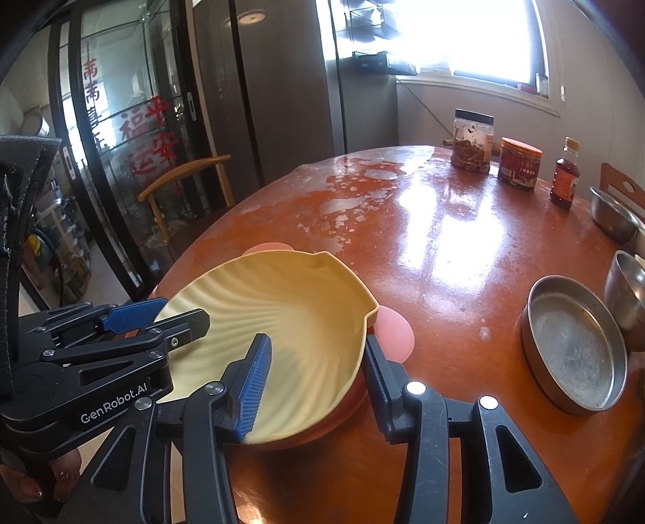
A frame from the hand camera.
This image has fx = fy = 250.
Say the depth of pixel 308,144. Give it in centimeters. About 90 cm
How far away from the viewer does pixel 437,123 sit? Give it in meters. About 1.05 m
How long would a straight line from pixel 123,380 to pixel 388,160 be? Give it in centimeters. About 57 cm
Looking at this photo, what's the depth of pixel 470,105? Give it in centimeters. About 87 cm
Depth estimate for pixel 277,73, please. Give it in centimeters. About 75 cm
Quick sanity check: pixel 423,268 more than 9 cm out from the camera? Yes
